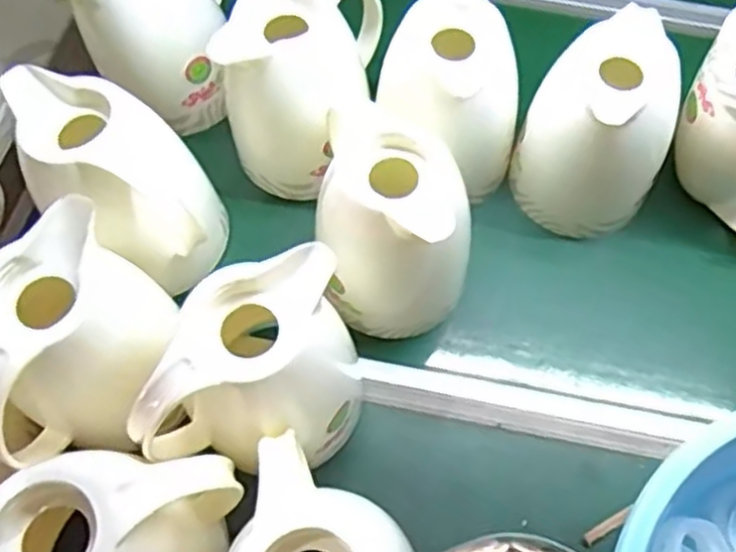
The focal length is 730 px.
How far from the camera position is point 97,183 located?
59.9 centimetres

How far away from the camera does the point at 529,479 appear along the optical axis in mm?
643

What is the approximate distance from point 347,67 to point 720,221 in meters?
0.43

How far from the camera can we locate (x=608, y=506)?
627mm

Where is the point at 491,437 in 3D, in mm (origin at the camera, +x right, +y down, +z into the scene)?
(114, 148, 660)

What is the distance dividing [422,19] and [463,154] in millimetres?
131

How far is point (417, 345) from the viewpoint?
2.329 ft

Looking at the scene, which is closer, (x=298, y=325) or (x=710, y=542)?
(x=298, y=325)

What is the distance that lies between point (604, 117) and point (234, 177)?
405 millimetres

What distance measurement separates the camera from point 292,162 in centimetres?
74.3

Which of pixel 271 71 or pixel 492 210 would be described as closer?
pixel 271 71

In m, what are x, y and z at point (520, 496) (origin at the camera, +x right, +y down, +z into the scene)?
(0.137, 0.197, 0.638)

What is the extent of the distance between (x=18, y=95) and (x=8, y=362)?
248 millimetres

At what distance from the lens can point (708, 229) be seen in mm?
777

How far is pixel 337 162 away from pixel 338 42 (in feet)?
0.50

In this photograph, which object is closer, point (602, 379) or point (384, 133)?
point (384, 133)

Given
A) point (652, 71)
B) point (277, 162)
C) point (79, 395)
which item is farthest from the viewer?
point (277, 162)

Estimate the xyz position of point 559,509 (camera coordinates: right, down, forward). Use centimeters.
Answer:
(17.0, 20.6, 63.0)

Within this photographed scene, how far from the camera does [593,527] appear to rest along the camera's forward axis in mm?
620

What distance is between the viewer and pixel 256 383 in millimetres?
504

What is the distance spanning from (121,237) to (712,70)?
54.5 cm

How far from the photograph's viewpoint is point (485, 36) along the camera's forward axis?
0.67 metres

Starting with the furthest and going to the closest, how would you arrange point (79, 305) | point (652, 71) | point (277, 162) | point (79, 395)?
point (277, 162)
point (652, 71)
point (79, 395)
point (79, 305)
